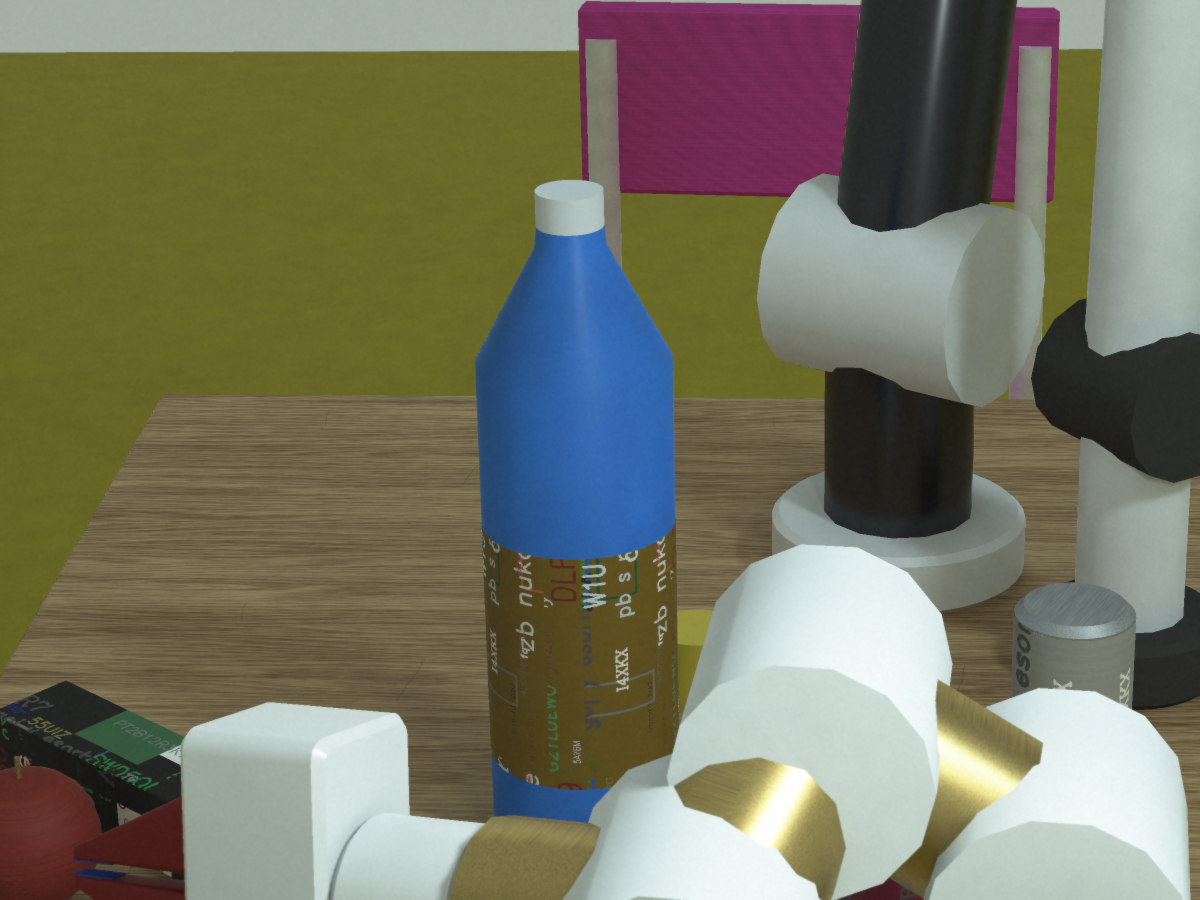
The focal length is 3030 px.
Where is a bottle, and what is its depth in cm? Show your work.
Pixel: (576, 521)
Opposite edges: (481, 504), (674, 498)
Size in the image = sqrt((674 - 481)^2 + (504 - 498)^2) = 193 px
True size ≈ 8.6 cm
Depth = focal length * true size / size in the image = 3030 * 8.6 / 193 = 135.0 cm
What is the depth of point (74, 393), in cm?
418.1
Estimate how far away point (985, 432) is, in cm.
186.8
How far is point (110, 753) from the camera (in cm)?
141.7
